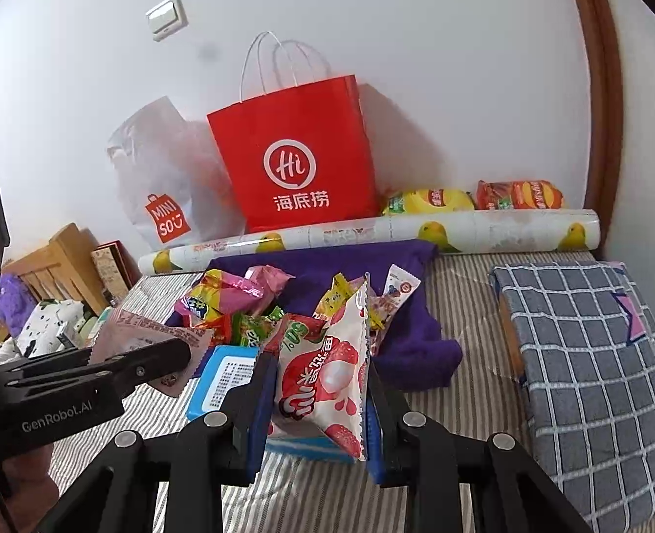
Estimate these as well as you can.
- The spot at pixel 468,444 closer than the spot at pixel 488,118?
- Yes.
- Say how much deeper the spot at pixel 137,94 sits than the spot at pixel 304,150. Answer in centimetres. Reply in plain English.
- Estimated 7.0 cm.
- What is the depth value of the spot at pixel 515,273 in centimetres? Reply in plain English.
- It's roughly 31.8 cm from the lens.
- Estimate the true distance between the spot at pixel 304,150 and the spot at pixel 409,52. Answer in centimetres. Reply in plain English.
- 25.3 cm
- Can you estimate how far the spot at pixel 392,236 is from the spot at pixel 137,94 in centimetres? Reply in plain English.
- It's about 62.6 cm.
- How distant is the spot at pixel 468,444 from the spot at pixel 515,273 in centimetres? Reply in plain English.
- About 31.7 cm.
